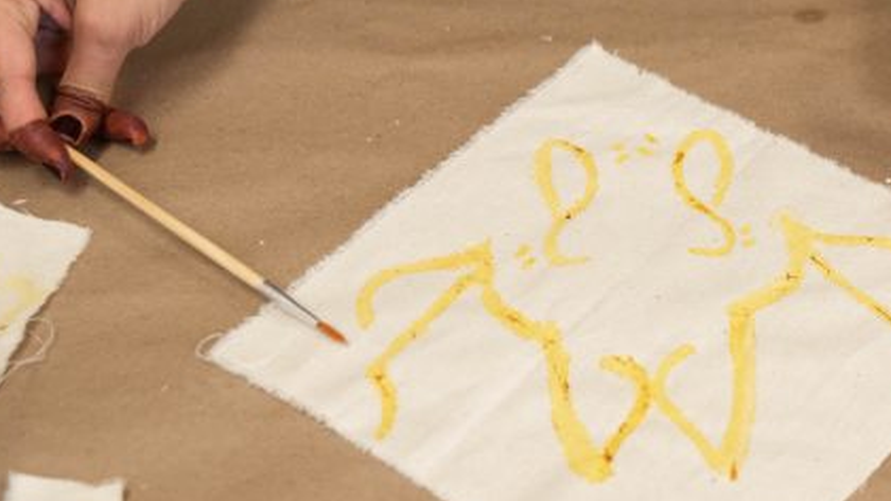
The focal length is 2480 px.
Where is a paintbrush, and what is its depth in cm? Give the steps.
Position in the image: (204, 245)
Edge pixels: (66, 149), (348, 342)
Size in pixels = sqrt((348 - 66)^2 + (342 - 149)^2) = 342 px
Physical size: about 14.5 cm
Distance from the camera = focal length * physical size / size in pixels = 2480 * 14.5 / 342 = 105.1 cm
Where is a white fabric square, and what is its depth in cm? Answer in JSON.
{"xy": [639, 334], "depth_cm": 104.9}
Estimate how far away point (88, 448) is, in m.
0.997
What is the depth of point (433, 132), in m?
1.131
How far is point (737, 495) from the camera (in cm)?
99.7
